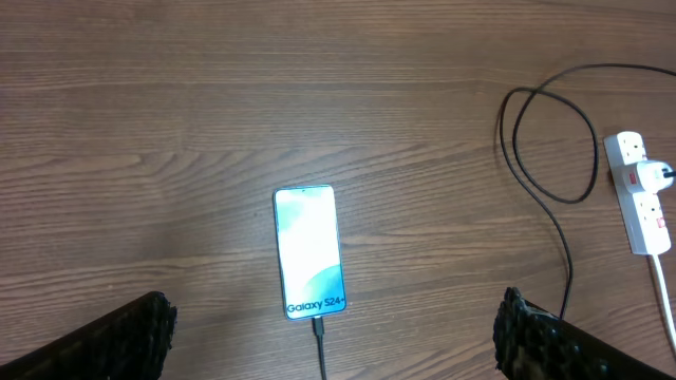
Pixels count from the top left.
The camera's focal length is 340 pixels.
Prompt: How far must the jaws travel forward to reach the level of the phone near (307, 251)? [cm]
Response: 27.5

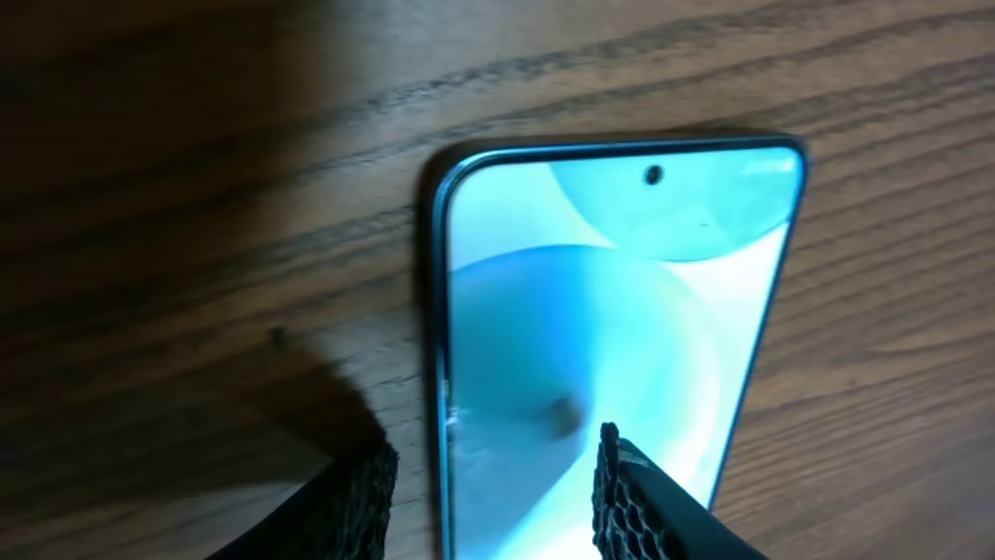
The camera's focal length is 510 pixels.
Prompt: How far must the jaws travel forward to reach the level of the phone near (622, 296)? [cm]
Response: 1.4

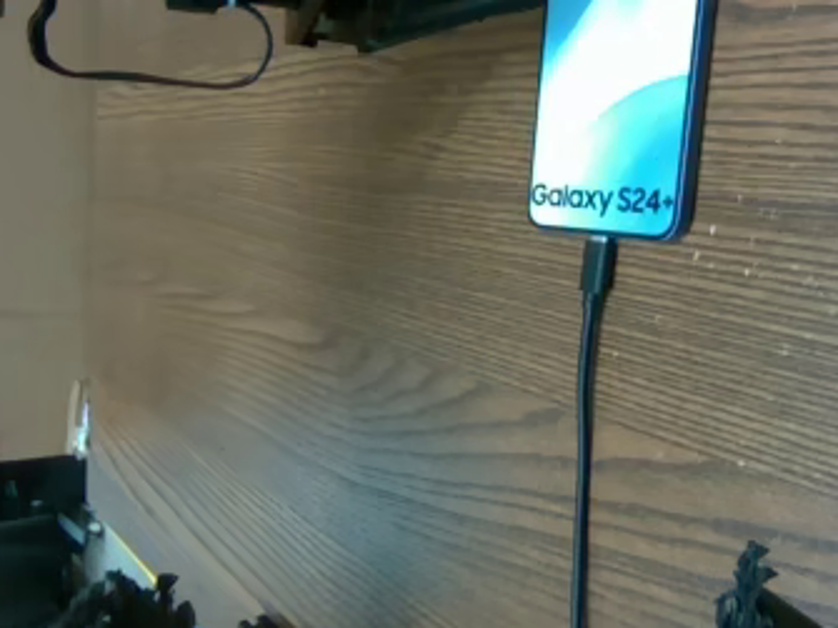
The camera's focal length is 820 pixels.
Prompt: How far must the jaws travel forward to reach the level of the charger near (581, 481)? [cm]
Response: 20.3

